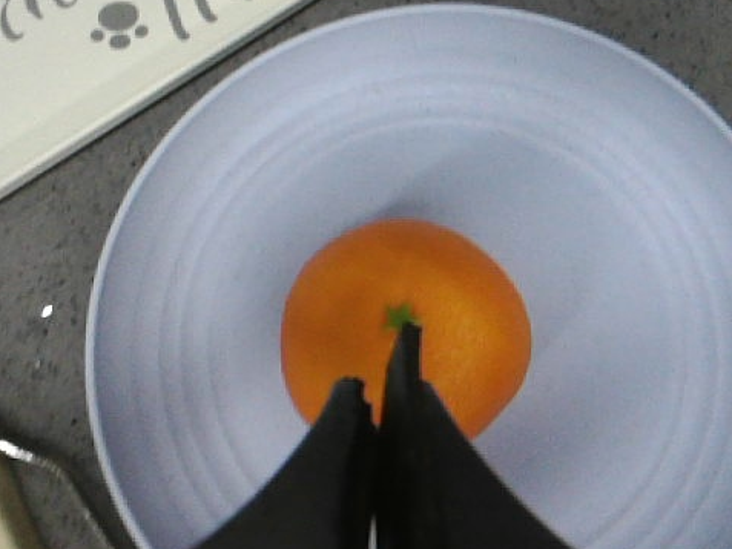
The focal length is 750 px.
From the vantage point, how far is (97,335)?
23.9cm

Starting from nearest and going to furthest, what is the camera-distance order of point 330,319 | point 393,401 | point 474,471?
point 474,471 → point 393,401 → point 330,319

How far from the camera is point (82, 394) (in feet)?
0.867

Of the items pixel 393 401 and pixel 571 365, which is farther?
pixel 571 365

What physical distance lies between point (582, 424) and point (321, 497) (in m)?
0.189

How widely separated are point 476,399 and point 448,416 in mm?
97

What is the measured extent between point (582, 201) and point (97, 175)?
0.572ft

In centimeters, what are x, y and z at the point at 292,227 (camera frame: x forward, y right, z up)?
(26.5, -2.6, 1.6)

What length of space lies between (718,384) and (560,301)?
56mm

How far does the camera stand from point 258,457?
253mm

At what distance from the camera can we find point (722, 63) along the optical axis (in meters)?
0.274

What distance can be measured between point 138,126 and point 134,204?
5.0cm

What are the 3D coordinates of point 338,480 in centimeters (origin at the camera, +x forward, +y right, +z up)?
(8.8, -0.3, -2.4)

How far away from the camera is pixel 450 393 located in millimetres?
198

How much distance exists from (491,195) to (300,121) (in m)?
0.072

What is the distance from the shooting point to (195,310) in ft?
0.846

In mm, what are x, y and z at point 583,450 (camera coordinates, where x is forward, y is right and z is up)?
(251, 73, -59)

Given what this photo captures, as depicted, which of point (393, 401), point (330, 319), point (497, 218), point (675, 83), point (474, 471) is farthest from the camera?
point (497, 218)

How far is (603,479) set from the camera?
24.7cm

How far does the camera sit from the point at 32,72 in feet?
0.929

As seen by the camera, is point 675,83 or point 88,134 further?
point 88,134

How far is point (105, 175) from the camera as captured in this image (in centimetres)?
27.7

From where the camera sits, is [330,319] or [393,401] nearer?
[393,401]
